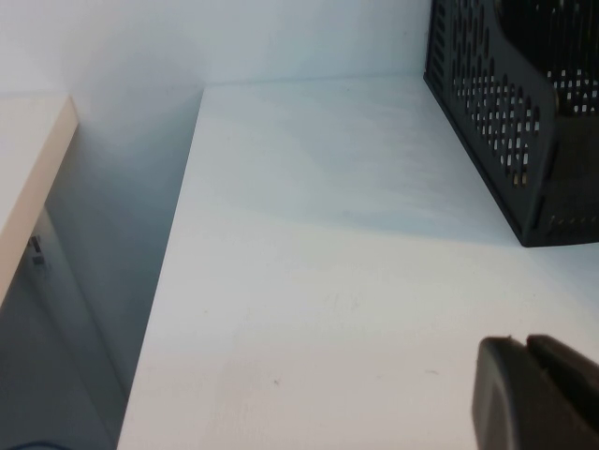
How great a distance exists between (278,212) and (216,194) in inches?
2.14

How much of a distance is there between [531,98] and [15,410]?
78.4 centimetres

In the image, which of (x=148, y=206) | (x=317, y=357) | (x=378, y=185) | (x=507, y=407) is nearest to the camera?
(x=507, y=407)

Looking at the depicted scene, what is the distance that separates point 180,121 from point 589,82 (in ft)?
1.320

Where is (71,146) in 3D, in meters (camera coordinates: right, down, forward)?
(-0.242, -0.093, 0.615)

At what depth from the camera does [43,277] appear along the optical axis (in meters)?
0.644

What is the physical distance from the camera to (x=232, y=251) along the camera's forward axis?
0.383m

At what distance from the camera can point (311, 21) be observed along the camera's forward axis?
546mm

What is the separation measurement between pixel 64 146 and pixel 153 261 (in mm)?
220

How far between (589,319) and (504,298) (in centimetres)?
4.6

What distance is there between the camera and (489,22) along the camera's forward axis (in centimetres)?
40.3

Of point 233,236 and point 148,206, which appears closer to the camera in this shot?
point 233,236

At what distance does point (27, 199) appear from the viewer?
0.462 m

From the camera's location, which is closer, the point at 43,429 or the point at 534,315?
the point at 534,315

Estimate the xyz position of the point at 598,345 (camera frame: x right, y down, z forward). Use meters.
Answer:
(0.164, 0.061, 0.309)

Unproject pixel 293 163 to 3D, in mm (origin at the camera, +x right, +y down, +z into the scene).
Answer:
(-2, -57, 466)

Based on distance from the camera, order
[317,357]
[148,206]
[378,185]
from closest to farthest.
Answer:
[317,357], [378,185], [148,206]

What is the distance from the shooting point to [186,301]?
1.141 ft

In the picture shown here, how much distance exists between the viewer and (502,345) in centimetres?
10.4

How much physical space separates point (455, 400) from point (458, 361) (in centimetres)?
2.5

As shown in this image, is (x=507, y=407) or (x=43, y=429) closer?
(x=507, y=407)

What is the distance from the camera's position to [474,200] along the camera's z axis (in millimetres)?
418

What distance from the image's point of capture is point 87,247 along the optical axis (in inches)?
27.88
